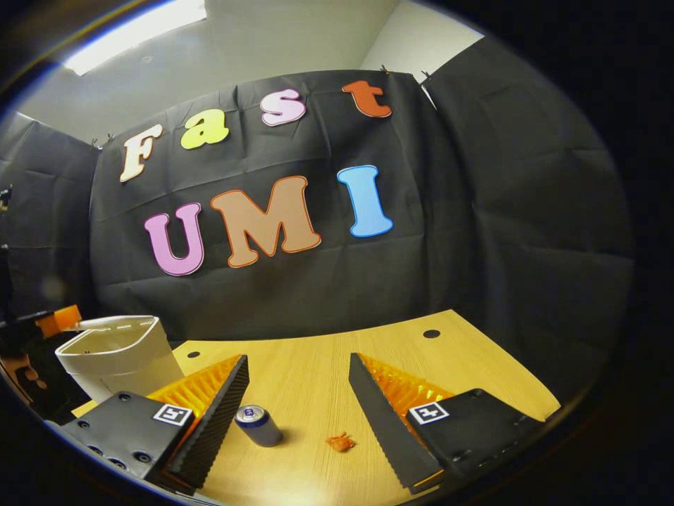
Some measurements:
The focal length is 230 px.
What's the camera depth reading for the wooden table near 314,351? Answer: 65.6 cm
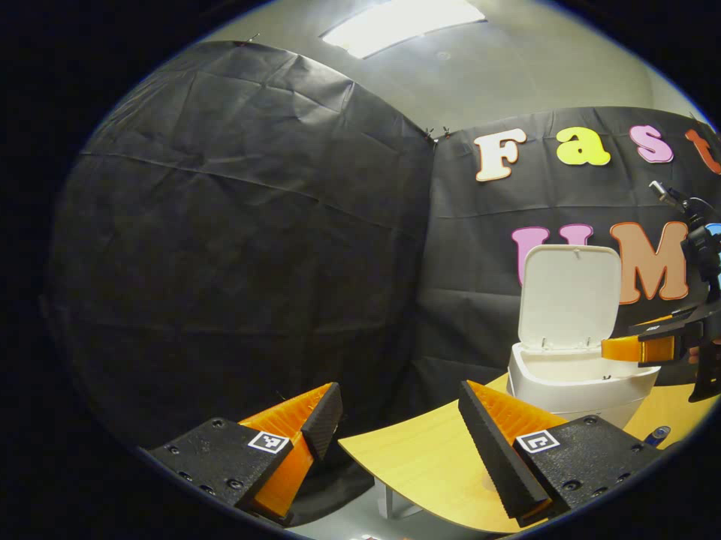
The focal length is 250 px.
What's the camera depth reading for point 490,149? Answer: 83.5 cm
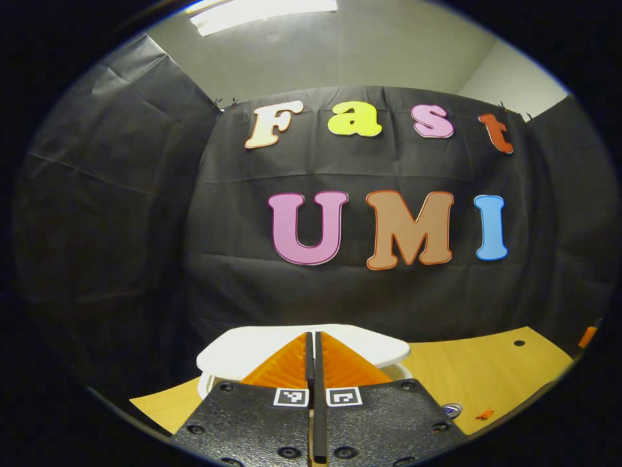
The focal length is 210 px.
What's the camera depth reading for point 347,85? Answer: 82.5 cm
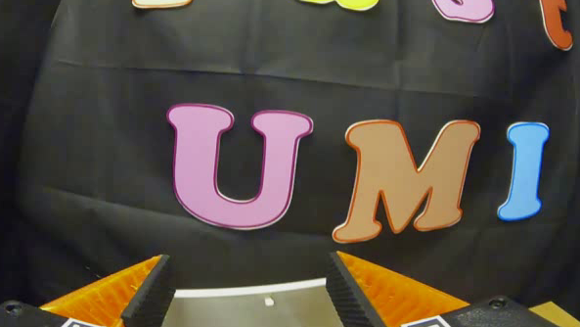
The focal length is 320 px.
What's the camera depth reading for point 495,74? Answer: 60.5 cm
